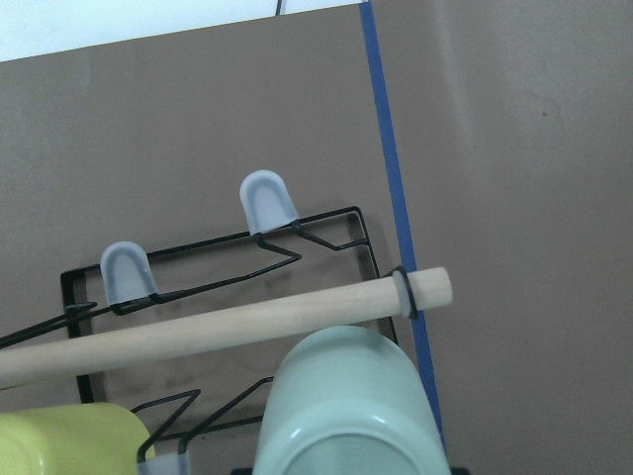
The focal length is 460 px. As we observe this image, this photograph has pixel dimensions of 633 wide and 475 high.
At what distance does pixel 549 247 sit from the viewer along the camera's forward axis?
13.16 inches

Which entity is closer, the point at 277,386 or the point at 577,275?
the point at 277,386

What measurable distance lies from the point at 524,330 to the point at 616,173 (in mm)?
135

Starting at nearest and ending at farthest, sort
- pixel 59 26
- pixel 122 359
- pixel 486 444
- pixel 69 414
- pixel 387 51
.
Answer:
pixel 122 359, pixel 69 414, pixel 486 444, pixel 387 51, pixel 59 26

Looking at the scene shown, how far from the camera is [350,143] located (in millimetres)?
355

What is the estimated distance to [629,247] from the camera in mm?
330

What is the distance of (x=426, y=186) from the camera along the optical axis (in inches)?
13.64

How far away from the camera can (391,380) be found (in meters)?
0.149

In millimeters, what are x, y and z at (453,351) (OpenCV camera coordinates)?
(98, 80, 329)

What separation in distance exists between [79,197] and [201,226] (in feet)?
0.335

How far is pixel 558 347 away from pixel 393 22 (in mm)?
276

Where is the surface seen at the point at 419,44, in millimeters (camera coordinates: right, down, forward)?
(81, -154, 362)

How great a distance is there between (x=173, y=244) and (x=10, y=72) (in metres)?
0.208

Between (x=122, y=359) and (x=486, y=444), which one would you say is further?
(x=486, y=444)

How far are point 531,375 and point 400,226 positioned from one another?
14.0cm

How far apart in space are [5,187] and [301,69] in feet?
0.841

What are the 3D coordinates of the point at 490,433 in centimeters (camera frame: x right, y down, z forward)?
(12.1, 13.6, 32.0)

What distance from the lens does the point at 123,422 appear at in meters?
0.246

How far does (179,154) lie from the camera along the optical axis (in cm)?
36.3

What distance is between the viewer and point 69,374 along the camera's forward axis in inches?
6.46

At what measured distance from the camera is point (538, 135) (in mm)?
346

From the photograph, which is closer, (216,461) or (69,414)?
(69,414)

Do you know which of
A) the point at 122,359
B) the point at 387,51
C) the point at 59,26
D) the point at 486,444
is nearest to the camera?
the point at 122,359
